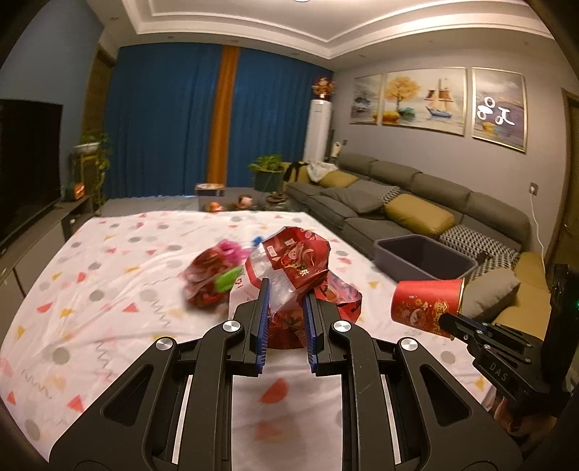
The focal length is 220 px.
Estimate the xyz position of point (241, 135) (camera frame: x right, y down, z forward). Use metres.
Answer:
(-0.669, -1.420, 3.028)

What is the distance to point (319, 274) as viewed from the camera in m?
0.116

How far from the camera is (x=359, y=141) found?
2.864 meters

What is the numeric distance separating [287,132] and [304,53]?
136.3 centimetres

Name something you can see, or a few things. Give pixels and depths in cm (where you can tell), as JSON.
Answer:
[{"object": "grey sofa", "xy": [441, 191], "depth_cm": 163.2}, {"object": "TV", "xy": [25, 163]}]

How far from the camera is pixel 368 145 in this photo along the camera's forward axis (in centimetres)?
270.1

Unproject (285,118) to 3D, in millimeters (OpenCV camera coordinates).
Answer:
(-24, -1776, 3176)

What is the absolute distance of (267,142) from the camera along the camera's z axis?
322.3 centimetres

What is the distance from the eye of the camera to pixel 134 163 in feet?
8.205

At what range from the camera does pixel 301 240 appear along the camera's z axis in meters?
0.146

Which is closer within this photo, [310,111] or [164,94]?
[164,94]

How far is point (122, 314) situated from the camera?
23.8 cm

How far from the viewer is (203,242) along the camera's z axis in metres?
0.488

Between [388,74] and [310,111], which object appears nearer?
[388,74]

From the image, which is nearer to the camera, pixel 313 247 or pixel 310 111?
pixel 313 247

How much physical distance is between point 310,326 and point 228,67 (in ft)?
11.665

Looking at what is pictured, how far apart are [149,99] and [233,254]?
3.220 metres

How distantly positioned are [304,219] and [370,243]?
92.4cm
